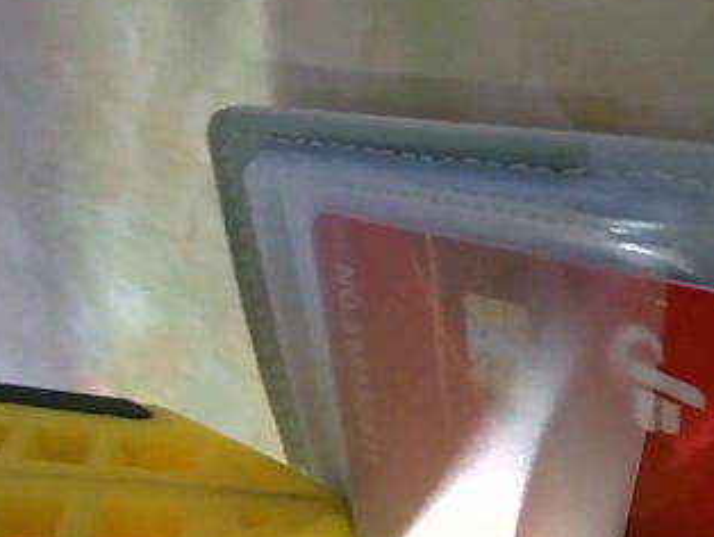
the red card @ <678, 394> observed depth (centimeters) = 7.5
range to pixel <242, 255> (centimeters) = 14.1
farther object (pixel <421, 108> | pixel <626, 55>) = pixel <421, 108>
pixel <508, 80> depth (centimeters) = 9.1
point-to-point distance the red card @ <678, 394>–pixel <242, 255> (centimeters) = 8.1
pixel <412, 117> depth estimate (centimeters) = 10.3
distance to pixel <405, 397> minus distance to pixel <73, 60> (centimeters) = -6.0
